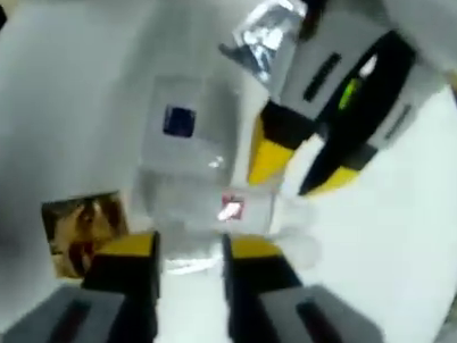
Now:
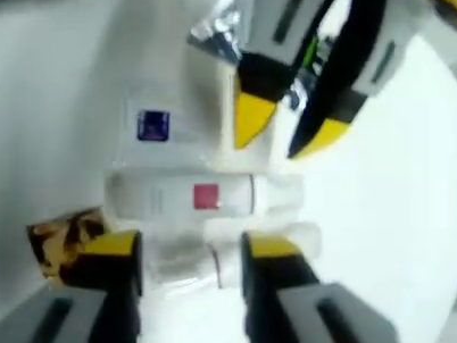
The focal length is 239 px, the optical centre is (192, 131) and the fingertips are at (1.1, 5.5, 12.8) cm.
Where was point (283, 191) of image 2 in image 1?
[297, 211]
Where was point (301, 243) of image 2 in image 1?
[289, 249]
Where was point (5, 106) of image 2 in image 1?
[35, 86]
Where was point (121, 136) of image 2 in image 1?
[149, 127]
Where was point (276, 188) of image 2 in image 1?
[291, 208]
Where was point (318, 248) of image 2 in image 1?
[315, 259]
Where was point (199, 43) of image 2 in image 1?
[229, 52]
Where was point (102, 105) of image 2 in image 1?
[135, 96]
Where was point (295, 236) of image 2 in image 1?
[285, 244]
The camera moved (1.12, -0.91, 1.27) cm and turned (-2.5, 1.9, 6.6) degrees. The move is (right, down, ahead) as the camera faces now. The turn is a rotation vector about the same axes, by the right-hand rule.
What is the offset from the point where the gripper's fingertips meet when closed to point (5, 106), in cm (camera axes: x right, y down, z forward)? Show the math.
Match in image 1: (35, 86)
Lens distortion: too large to triangulate
Depth by eye ≈ 14.5 cm
Right of the camera ≈ -14.8 cm
Down from the camera ≈ -2.0 cm
Offset = (right, down, depth) - fingertips = (-14.8, -2.0, 14.5) - (1.1, 5.5, 12.8) = (-15.9, -7.5, 1.7) cm
If I closed now, would that point be between the fingertips? no
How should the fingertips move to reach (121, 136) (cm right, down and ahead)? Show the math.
Match in image 1: (149, 127)
Lens distortion: too large to triangulate
Depth by eye ≈ 15.8 cm
Right of the camera ≈ -4.9 cm
Down from the camera ≈ 0.4 cm
Offset = (right, down, depth) - fingertips = (-4.9, 0.4, 15.8) - (1.1, 5.5, 12.8) = (-6.0, -5.1, 3.0) cm
If I closed now, would that point be between the fingertips? no
